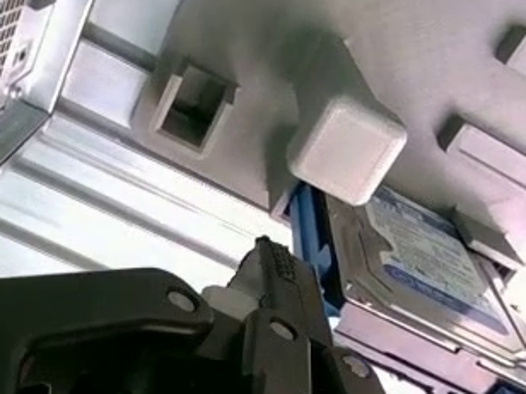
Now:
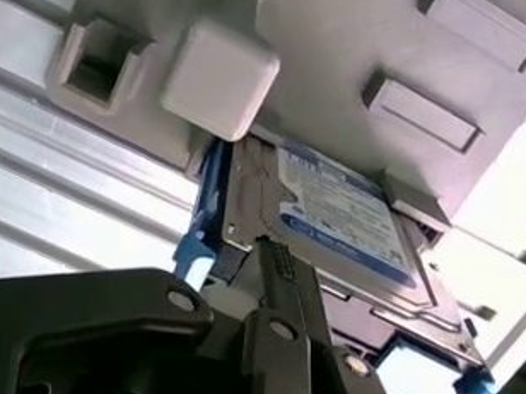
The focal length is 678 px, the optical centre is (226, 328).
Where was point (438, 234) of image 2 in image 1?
[510, 271]
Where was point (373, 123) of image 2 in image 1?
[447, 164]
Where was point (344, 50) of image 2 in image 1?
[423, 95]
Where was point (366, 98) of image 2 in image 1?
[442, 140]
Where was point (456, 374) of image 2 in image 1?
out of view
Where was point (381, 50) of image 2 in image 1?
[459, 95]
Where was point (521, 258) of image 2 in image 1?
out of view
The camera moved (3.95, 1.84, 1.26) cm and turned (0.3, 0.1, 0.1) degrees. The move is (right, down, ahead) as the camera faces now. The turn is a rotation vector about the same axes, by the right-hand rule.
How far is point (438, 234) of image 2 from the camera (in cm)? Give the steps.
Same point in image 1: (510, 271)
Lens distortion: small
Without the rotation = (510, 271) rotated by (-0.3, -0.1, -0.1) degrees = (508, 274)
Shift in x = 508 − 438 = 70 px
Pixels from centre = 508 − 226 = 282 px
Depth = (focal length × move right − pixels from centre × move ahead) / shift = (678 × 3.95 − 282 × 1.26) / 70 = (2678.1 − 355.32) / 70 = 2322.78 / 70 = 33.2 cm
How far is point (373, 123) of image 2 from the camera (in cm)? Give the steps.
Same point in image 1: (447, 164)
Lens distortion: small
Without the rotation = (447, 164) rotated by (-0.3, -0.1, -0.1) degrees = (445, 167)
Shift in x = 445 − 373 = 72 px
Pixels from centre = 445 − 226 = 219 px
Depth = (focal length × move right − pixels from centre × move ahead) / shift = (678 × 3.95 − 219 × 1.26) / 72 = (2678.1 − 275.94) / 72 = 2402.16 / 72 = 33.4 cm
